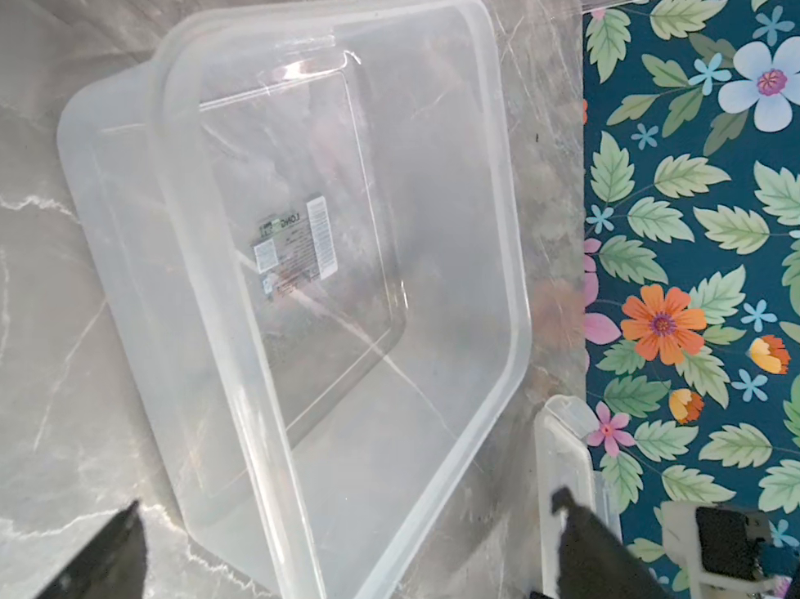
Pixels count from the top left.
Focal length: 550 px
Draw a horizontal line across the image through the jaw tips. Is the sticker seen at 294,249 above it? yes
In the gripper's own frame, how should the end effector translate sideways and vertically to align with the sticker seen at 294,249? left 3.1 cm, down 3.1 cm
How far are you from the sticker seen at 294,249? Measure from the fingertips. 15.6 cm
